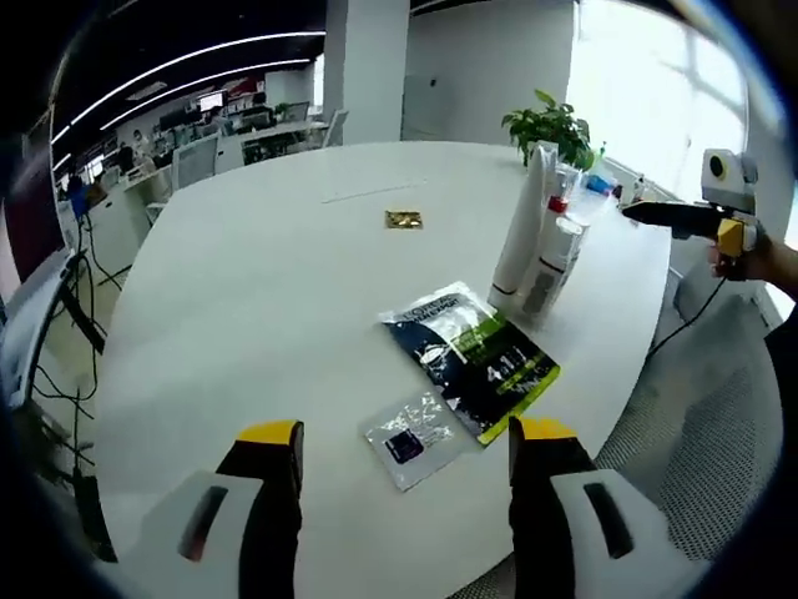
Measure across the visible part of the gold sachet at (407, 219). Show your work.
Actual size ≈ 6.4 cm
Edges: (384, 219), (422, 219)
Size in pixels = 422 - 384 = 38 px
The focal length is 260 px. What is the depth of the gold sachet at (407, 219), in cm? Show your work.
Depth = focal length · actual size / size in pixels = 260 · 6.4 / 38 = 43.8 cm
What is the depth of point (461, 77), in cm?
224.3
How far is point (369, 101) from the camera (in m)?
2.29
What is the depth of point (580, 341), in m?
0.26
